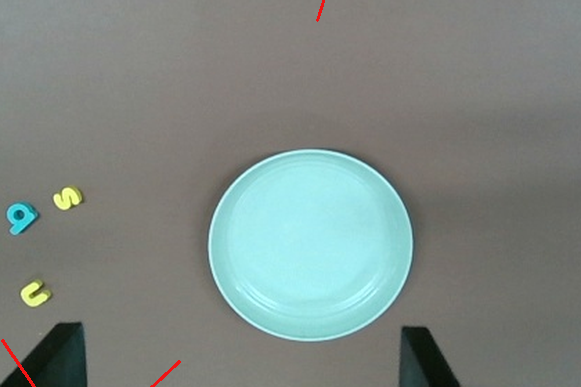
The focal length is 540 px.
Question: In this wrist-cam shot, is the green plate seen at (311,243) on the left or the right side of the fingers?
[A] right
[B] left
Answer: [A] right

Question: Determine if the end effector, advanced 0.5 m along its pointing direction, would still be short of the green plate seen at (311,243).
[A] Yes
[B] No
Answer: [B] No

